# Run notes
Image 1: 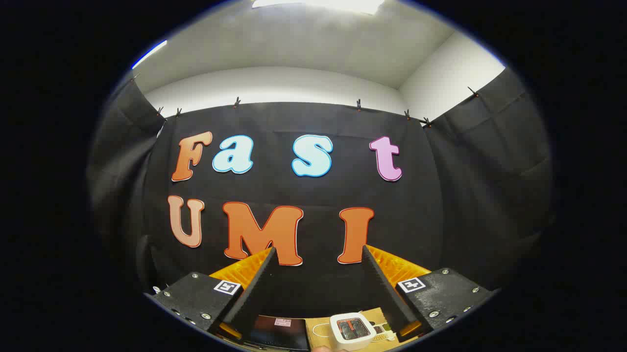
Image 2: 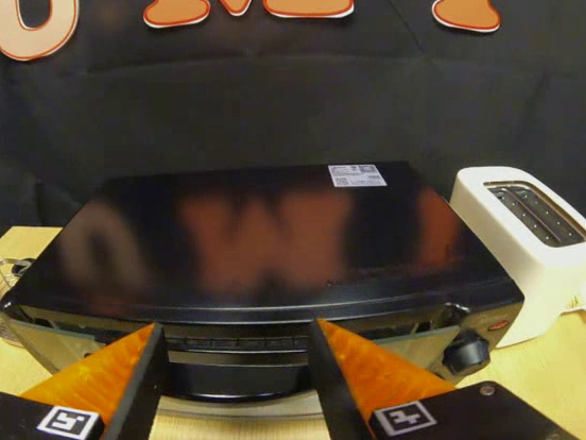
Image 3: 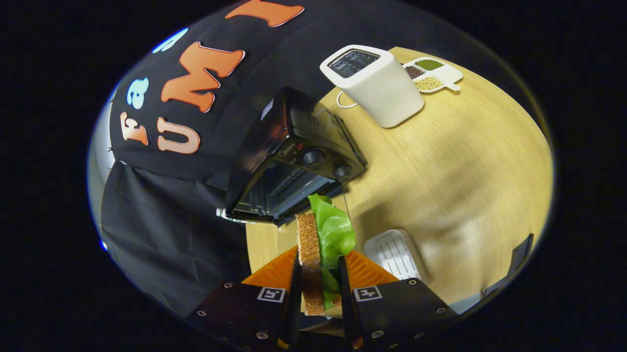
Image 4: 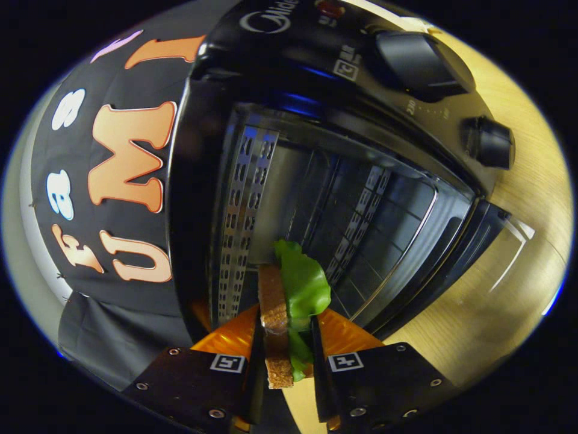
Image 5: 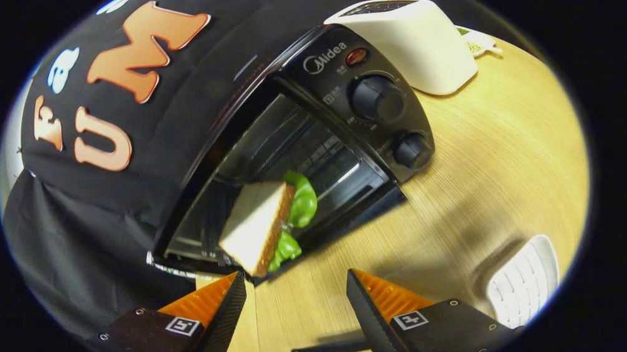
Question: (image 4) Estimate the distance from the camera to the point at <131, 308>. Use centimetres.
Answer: Approximately 64.2 cm.

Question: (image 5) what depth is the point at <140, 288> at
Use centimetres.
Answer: Approximately 50.6 cm.

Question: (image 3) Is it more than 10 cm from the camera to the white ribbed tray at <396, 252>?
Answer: Yep.

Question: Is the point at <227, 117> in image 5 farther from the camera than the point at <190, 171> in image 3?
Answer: Nope.

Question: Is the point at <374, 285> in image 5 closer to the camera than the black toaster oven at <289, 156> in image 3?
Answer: Yep.

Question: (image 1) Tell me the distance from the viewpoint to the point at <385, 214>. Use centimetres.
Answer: Approximately 65.0 cm.

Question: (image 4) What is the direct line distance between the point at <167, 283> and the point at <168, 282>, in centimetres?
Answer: Approximately 1.1 cm.

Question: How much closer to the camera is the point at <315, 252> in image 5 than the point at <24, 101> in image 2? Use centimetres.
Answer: 26.2 cm.

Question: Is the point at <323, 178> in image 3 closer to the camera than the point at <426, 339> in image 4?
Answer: Nope.

